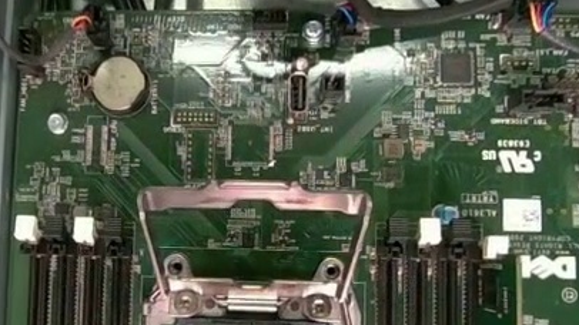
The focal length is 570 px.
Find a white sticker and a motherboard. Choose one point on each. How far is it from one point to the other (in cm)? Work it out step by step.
White sticker: at (522, 214), depth ≈ 19.8 cm
Motherboard: at (512, 158), depth ≈ 20.0 cm
Difference in the image plane ≈ 2.0 cm
Depth difference = 20.0 - 19.8 = 0.2 cm
Total distance = sqrt(difference in the image plane^2 + depth difference^2) = sqrt(2.0^2 + 0.2^2) = 2.0 cm
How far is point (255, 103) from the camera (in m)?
0.207
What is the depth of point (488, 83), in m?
0.202
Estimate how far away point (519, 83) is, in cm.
20.2
